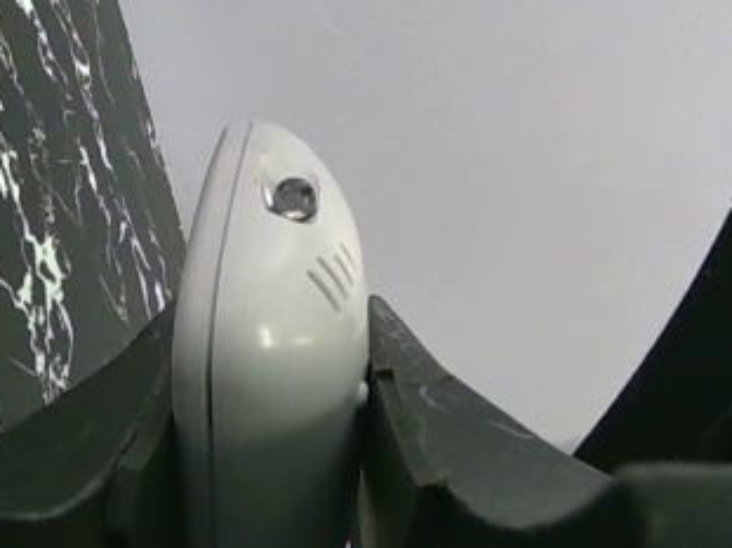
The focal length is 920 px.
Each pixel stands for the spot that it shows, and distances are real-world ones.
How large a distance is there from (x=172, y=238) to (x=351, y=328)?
0.606 m

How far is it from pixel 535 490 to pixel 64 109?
501 millimetres

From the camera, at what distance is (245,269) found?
0.309 ft

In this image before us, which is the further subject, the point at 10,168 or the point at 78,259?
the point at 78,259

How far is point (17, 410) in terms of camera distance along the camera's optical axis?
1.333 feet

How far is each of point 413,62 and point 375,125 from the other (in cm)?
6.0

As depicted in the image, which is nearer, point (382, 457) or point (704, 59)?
point (382, 457)

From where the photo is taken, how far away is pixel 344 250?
4.05 inches

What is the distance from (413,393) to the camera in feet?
0.338

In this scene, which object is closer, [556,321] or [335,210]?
[335,210]

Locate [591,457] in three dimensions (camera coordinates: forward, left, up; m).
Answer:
(0.160, -0.038, -0.031)

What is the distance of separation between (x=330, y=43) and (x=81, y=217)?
0.297 metres

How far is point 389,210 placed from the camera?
77.0 cm

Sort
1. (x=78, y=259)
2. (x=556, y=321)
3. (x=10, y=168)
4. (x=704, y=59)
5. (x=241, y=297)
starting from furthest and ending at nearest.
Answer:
(x=556, y=321) → (x=704, y=59) → (x=78, y=259) → (x=10, y=168) → (x=241, y=297)

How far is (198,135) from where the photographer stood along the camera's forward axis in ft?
2.481

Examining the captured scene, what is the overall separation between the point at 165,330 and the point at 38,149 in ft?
1.284

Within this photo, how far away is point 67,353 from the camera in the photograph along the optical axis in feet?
1.540

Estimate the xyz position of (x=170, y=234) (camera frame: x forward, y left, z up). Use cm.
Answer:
(68.3, 14.8, 3.0)

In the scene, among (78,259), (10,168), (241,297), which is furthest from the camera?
(78,259)

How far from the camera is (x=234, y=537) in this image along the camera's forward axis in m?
0.097

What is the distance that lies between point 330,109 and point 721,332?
627 millimetres

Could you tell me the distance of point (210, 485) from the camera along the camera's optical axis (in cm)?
9.6

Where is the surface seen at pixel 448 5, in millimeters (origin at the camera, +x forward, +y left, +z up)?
(723, -65, 214)
